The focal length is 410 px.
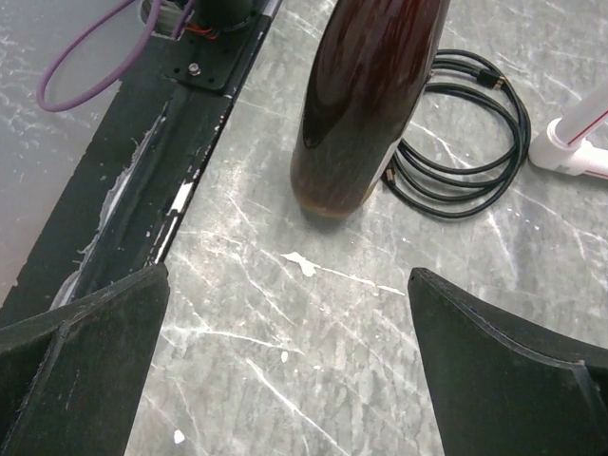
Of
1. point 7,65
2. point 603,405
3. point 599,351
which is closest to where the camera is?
point 603,405

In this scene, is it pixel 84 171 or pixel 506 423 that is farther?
pixel 84 171

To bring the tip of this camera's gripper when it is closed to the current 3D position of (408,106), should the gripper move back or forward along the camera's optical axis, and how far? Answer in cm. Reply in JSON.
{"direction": "forward", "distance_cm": 9.7}

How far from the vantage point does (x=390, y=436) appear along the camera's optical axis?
335 millimetres

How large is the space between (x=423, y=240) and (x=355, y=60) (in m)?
0.207

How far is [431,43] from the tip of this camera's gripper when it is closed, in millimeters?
153

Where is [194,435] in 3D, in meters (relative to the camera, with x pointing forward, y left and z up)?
(0.336, 0.090, -0.170)

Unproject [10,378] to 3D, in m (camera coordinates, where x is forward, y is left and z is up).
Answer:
(0.072, 0.052, -0.026)

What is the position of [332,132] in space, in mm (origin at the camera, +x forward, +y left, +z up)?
(269, -18, 62)

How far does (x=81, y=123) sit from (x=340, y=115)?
0.307m

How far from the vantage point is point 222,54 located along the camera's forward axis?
1.451 ft

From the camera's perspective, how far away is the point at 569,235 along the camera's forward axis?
387 mm

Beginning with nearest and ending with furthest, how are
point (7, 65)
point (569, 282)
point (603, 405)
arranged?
point (603, 405), point (569, 282), point (7, 65)

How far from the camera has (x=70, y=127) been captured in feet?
1.382

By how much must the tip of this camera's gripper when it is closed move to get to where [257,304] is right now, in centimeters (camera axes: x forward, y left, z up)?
(22.0, 3.5, -5.0)

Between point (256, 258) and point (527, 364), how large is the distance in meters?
0.322

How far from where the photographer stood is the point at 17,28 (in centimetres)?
46.3

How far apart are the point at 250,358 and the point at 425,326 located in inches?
9.99

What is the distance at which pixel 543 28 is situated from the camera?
0.462 meters

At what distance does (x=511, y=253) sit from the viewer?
0.382 metres

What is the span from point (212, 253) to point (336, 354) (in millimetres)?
145

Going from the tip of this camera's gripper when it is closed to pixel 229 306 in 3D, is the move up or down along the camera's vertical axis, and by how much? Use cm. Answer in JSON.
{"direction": "down", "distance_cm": 5.2}

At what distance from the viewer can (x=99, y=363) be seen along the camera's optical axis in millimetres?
102

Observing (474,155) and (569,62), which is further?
(569,62)

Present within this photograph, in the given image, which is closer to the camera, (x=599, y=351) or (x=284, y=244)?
(x=599, y=351)

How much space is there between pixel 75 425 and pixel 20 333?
0.024 m

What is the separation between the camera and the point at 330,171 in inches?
11.83
